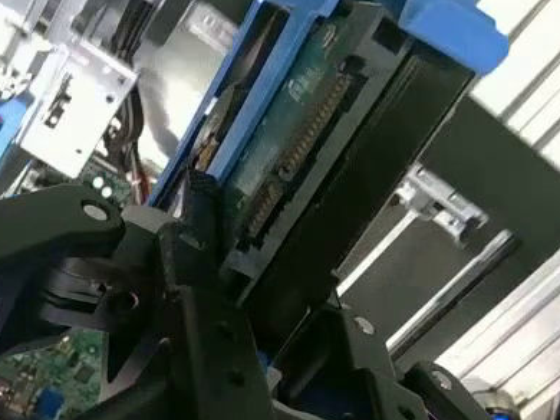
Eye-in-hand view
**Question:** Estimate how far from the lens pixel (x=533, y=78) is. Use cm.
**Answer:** Approx. 45.0cm.

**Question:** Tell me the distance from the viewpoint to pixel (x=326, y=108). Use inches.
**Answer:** Approx. 4.7in.

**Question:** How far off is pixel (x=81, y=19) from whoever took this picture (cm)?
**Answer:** Approx. 24.5cm.

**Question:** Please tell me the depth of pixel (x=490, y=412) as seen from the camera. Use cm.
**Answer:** Approx. 55.8cm.

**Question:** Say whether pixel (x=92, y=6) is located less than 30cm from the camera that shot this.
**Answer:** Yes.

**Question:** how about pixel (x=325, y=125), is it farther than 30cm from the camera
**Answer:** No.

